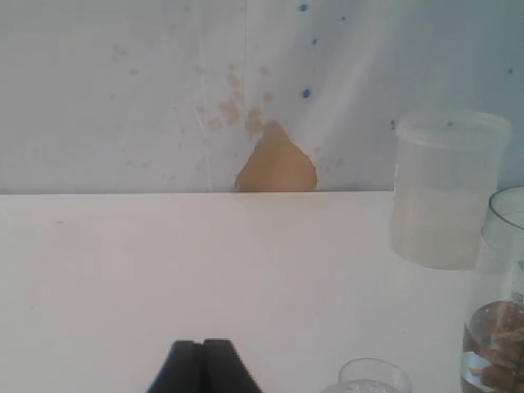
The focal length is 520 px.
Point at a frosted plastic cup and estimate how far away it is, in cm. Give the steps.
Position in the image: (442, 184)
Endpoints: (435, 268), (456, 110)
Apparent size = √((456 − 435)² + (268 − 110)²) = 159 px
True size ≈ 15.6 cm
Depth = focal length × true size ÷ apparent size = 520 × 15.6 ÷ 159 = 51.0 cm
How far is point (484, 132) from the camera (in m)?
0.473
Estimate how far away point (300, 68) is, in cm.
62.8
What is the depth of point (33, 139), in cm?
70.2
